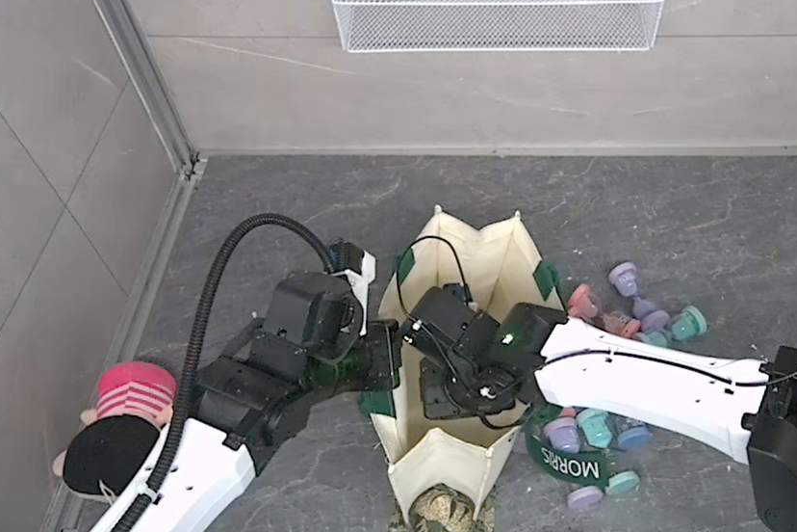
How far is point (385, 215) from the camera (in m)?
1.15
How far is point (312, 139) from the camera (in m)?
1.25
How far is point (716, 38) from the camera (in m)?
1.09
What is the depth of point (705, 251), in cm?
110.6
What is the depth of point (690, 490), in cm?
87.4
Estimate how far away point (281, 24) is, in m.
1.07
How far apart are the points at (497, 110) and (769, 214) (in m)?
0.48
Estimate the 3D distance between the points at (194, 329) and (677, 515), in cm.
61.7
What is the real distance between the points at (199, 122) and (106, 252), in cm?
29.8
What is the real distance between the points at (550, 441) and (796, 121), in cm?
72.9
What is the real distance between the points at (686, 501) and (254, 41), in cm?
90.3
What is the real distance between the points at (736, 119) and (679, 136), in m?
0.10
